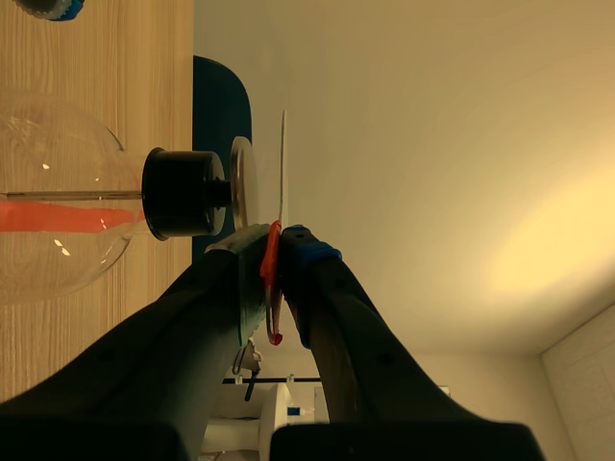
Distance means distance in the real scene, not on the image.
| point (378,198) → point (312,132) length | 36.1cm |
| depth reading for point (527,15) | 89.9cm |
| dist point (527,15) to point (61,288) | 111.3cm |
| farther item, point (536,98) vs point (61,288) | point (536,98) |
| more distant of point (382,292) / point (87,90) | point (382,292) |
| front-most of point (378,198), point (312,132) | point (312,132) |
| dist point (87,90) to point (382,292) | 168.4cm |
